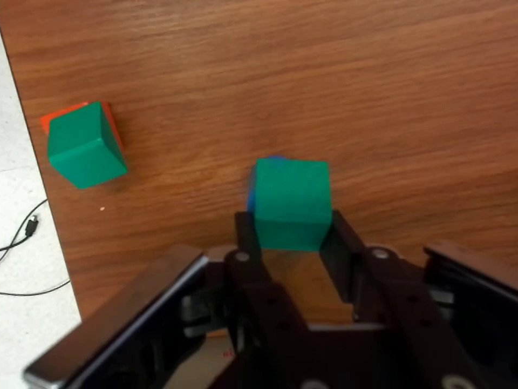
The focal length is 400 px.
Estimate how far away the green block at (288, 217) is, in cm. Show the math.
Real span: about 4.1 cm
Endpoints: (287, 250), (292, 159)
Span in pixels = sqrt((292 - 287)^2 + (250 - 159)^2) = 91 px
Distance from the camera = focal length * real span / span in pixels = 400 * 4.1 / 91 = 18.0 cm
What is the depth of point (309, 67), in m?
0.230
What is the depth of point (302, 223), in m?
0.162
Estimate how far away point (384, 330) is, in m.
0.095
